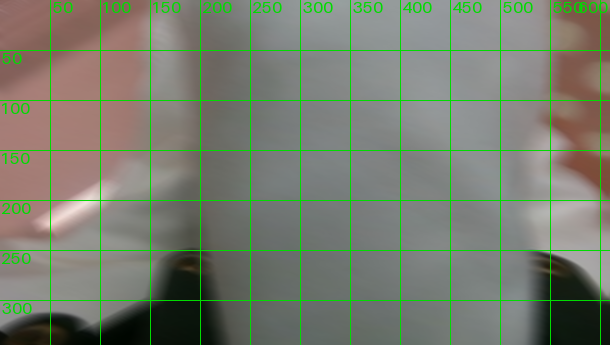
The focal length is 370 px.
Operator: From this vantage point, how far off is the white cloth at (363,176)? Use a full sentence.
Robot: The distance between the lens and the white cloth at (363,176) is 2.2 inches.
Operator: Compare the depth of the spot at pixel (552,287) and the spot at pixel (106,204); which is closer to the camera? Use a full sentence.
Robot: Comparing the spot at pixel (552,287) with the spot at pixel (106,204), the nearer to the camera is the spot at pixel (552,287).
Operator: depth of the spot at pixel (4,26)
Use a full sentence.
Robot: Measured from the camera, the spot at pixel (4,26) is 5.3 inches away.
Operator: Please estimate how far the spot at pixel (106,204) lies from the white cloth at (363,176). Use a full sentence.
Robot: The straight-line distance between the spot at pixel (106,204) and the white cloth at (363,176) is 3.6 inches.
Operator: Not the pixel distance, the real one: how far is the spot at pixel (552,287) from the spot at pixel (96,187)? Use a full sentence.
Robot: The spot at pixel (96,187) lies at a distance from the spot at pixel (552,287) of about 5.1 inches.
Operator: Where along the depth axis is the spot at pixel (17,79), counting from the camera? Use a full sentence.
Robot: Relative to the camera, the spot at pixel (17,79) sits at a depth of 5.2 inches.
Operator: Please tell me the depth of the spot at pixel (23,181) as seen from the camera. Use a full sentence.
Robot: The spot at pixel (23,181) has a depth from the camera of 4.9 inches.
